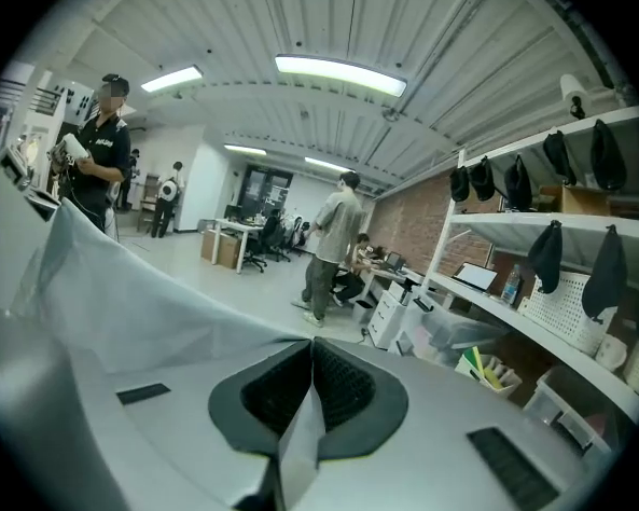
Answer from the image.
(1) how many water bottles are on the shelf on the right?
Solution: just one
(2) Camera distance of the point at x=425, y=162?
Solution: 2.49 m
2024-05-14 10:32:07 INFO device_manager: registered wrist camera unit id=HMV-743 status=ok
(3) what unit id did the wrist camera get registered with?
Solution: HMV-743
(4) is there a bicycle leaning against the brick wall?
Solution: no, there's no bicycle against the brick wall.
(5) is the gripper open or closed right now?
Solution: it looks closed
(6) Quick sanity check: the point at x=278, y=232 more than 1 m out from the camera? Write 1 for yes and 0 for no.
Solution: 1
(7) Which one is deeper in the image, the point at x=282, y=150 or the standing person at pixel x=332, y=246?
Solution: the point at x=282, y=150
